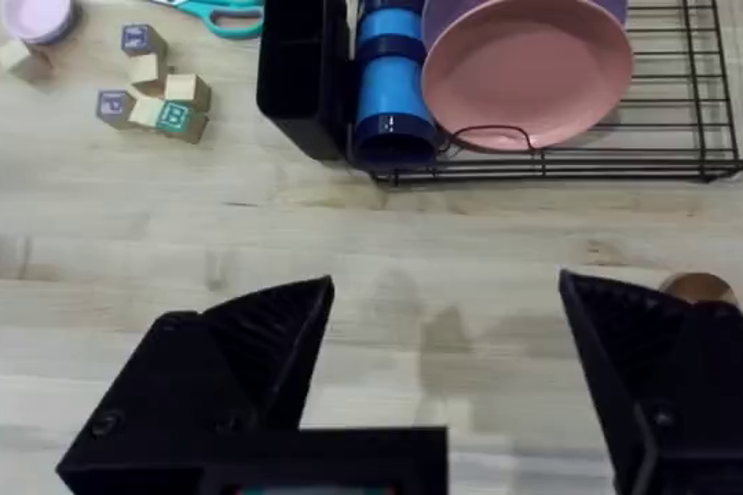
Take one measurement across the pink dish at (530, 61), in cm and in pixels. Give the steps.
Physical size ~ 17.4 cm
Edges: (423, 75), (630, 75)
Size in pixels = 630 - 423 = 207 px
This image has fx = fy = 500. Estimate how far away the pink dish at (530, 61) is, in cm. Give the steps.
Distance from the camera = focal length * physical size / size in pixels = 500 * 17.4 / 207 = 42.0 cm
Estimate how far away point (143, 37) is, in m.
0.531
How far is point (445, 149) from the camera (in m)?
0.516
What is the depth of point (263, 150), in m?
0.532
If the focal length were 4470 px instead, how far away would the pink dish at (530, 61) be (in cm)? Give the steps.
Distance from the camera = focal length * physical size / size in pixels = 4470 * 17.4 / 207 = 375.7 cm
